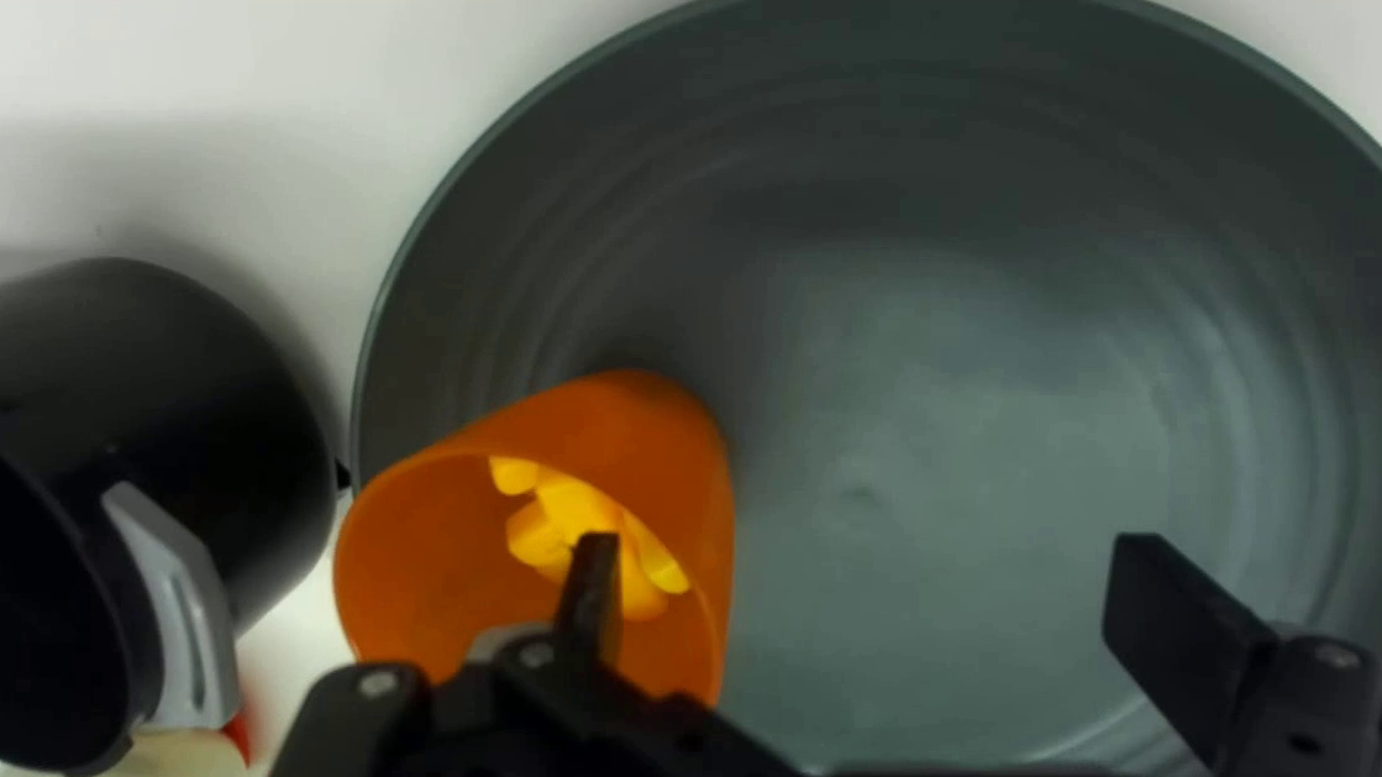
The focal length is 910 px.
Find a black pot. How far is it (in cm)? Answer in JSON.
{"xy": [115, 455], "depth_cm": 19.0}
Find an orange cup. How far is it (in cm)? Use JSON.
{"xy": [432, 582], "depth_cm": 19.7}
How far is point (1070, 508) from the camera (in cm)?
22.5
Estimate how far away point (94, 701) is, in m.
0.225
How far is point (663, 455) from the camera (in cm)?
18.2
